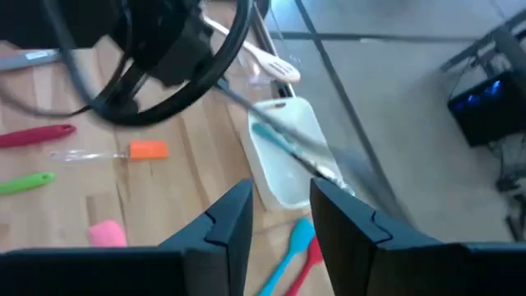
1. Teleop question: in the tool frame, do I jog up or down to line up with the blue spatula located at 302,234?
It's down in the gripper's frame.
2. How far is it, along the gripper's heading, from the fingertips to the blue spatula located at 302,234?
12.4 inches from the fingertips.
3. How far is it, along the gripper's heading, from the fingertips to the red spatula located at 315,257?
11.5 inches from the fingertips.
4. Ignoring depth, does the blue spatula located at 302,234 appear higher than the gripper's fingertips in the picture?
No.
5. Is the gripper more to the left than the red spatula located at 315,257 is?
yes
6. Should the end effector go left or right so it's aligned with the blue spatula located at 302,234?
I'm going with right.
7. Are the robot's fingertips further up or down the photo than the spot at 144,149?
In the photo, the robot's fingertips appear further down.
